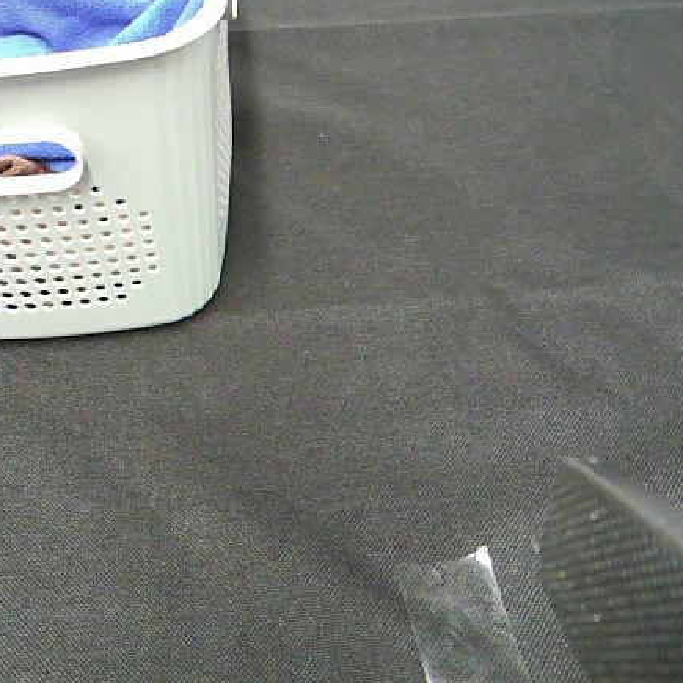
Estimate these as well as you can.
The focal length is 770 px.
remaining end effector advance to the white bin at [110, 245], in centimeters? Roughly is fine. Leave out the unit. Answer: 30
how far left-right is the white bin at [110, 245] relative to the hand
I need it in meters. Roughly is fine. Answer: left 0.06
